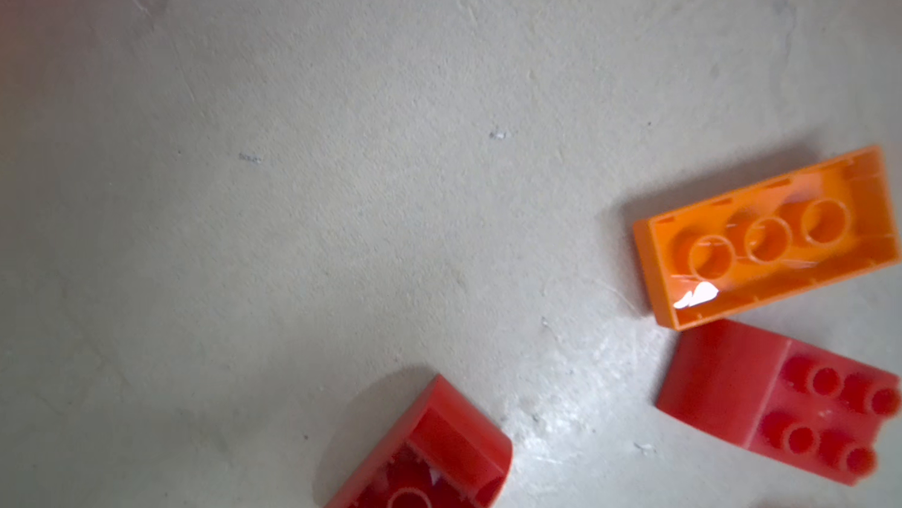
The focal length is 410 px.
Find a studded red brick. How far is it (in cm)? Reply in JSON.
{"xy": [777, 401], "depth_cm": 11.4}
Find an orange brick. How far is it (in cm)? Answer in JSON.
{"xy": [765, 237], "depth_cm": 11.8}
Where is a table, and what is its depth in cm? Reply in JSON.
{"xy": [282, 200], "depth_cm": 13.2}
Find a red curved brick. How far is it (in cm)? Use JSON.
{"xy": [411, 488], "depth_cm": 11.7}
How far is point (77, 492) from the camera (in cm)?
14.5
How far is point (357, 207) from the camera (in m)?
0.131
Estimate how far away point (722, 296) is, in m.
0.120
